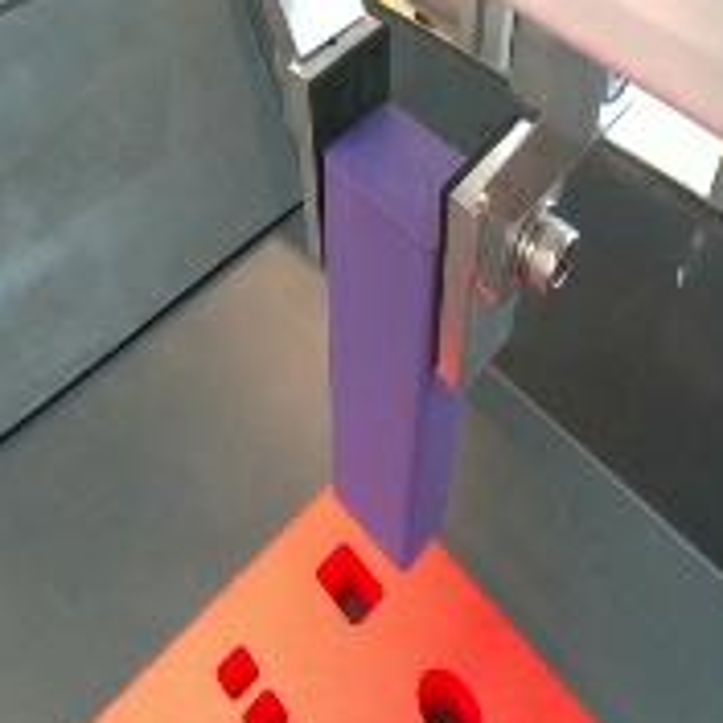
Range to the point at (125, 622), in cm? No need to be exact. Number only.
40

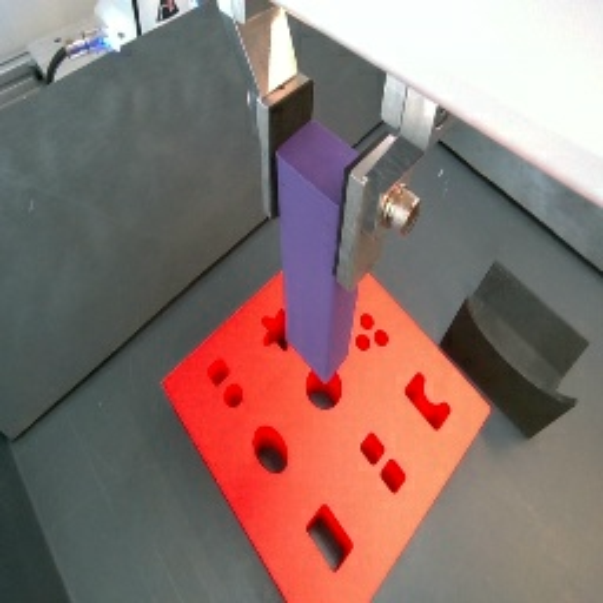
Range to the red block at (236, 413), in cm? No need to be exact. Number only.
35

